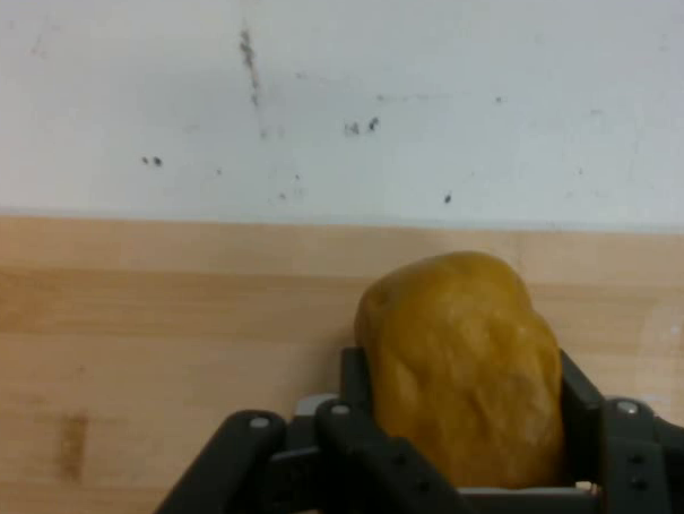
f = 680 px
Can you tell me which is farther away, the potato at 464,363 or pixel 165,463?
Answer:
pixel 165,463
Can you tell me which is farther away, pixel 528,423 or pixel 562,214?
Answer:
pixel 562,214
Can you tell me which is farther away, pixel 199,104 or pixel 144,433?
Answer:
pixel 199,104
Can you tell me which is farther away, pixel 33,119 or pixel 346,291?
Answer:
pixel 33,119
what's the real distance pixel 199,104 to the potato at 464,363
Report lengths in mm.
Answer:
184
